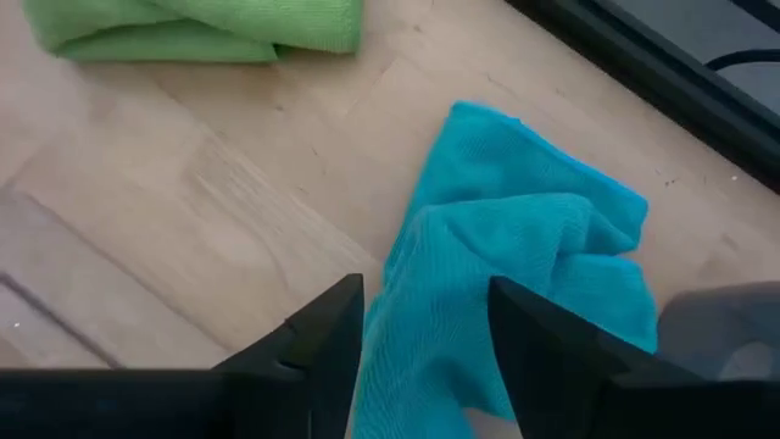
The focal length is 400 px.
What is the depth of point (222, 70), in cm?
21.0
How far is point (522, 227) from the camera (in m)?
0.136
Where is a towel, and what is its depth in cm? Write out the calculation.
Pixel: (228, 31)
Edges: (33, 31), (360, 31)
Size in the image = 360 - 33 = 327 px
Real size ~ 15.4 cm
Depth = focal length * real size / size in the image = 400 * 15.4 / 327 = 18.8 cm
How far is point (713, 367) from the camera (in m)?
0.155
